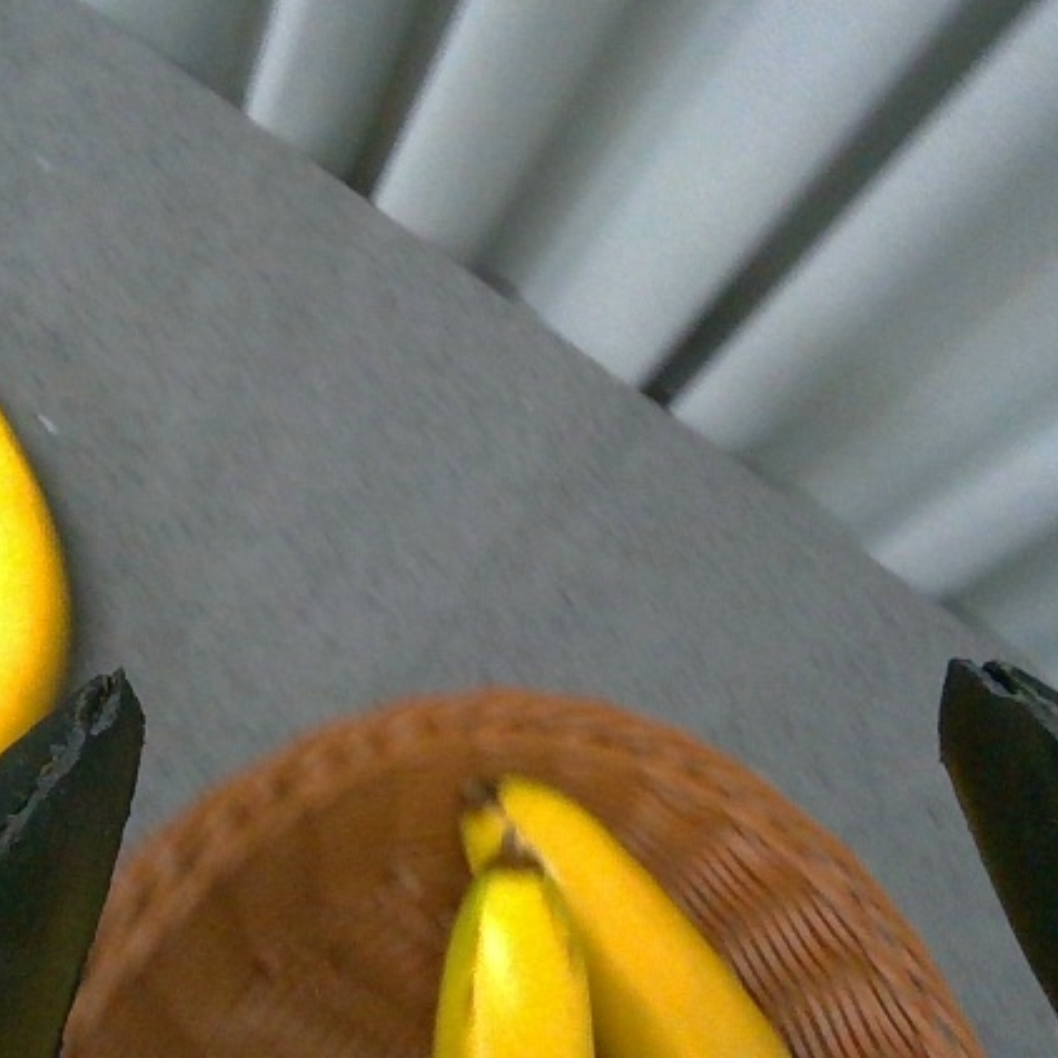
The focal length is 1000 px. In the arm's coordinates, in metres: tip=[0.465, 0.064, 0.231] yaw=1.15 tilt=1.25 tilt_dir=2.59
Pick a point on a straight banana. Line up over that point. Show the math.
Straight banana: at (515, 996)
Going straight down, the gripper lands at: (164, 1032)
Offset right in the image: about 0.070 m
Offset up in the image: about 0.006 m
Image right, in the arm's axes = (cos(yaw), sin(yaw)) = (cos(1.15), sin(1.15)) = (0.408, 0.913)
Image up, in the arm's axes = (-sin(yaw), cos(yaw)) = (-0.913, 0.408)
Move = offset right * image right + offset up * image up = 0.070 * (0.408, 0.913) + 0.006 * (-0.913, 0.408) = (0.023, 0.066) m
New position = tip + move = (0.465, 0.064) + (0.023, 0.066) = (0.488, 0.130) m
Distance to move = sqrt(0.023^2 + 0.066^2) = 0.070 m
Lined up before the move (within 0.02 m)? 0.070 >= 0.02, so no
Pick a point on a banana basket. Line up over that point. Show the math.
Banana basket: at (274, 926)
Going straight down, the gripper lands at: (164, 1032)
Offset right in the image: about 0.025 m
Offset up in the image: about 0.029 m
Image right, in the arm's axes = (cos(yaw), sin(yaw)) = (cos(1.15), sin(1.15)) = (0.408, 0.913)
Image up, in the arm's axes = (-sin(yaw), cos(yaw)) = (-0.913, 0.408)
Move = offset right * image right + offset up * image up = 0.025 * (0.408, 0.913) + 0.029 * (-0.913, 0.408) = (-0.016, 0.035) m
New position = tip + move = (0.465, 0.064) + (-0.016, 0.035) = (0.449, 0.099) m
Distance to move = sqrt((-0.016)^2 + 0.035^2) = 0.038 m
Lined up before the move (within 0.02 m)? 0.038 >= 0.02, so no
